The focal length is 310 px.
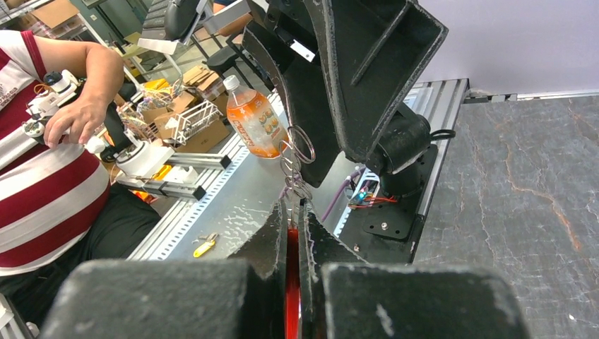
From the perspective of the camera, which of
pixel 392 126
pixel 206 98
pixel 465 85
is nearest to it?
pixel 392 126

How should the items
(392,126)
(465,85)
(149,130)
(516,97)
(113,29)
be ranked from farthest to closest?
(113,29), (149,130), (465,85), (516,97), (392,126)

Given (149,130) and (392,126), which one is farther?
(149,130)

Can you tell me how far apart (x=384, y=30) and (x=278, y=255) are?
0.128 metres

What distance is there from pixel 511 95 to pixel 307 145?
0.562 meters

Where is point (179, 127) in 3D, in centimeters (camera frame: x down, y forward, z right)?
(-35.1, 248.6, -97.0)

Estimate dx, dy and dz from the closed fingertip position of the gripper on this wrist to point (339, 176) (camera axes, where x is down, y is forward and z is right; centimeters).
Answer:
(-0.6, 43.4, 8.0)

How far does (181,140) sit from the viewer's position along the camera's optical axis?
249.0 centimetres

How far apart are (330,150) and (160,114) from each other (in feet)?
9.583

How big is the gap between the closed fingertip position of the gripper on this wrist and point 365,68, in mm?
73

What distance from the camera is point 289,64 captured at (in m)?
0.205

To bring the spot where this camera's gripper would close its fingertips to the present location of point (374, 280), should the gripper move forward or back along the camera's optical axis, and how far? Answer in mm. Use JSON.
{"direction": "back", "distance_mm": 117}

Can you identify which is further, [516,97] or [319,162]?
[516,97]

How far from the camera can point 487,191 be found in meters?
0.434

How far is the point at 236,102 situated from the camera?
25.25 inches

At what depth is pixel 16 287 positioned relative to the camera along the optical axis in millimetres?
743

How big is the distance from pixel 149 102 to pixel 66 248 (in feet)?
7.678

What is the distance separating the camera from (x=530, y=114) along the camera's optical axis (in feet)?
1.644

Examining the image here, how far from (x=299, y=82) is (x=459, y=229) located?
13.08 inches

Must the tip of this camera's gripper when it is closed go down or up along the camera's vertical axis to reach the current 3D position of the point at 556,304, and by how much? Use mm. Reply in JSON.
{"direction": "down", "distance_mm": 121}

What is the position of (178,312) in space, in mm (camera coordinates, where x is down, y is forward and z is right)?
(14, 30, -12)

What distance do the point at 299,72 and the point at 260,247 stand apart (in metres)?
0.148

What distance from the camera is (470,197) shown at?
438 millimetres

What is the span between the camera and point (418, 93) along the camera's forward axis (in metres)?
0.670

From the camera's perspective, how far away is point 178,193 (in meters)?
0.759

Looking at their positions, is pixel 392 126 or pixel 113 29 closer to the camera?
pixel 392 126

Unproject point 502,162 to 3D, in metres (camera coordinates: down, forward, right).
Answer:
(-0.013, 0.458, 0.309)
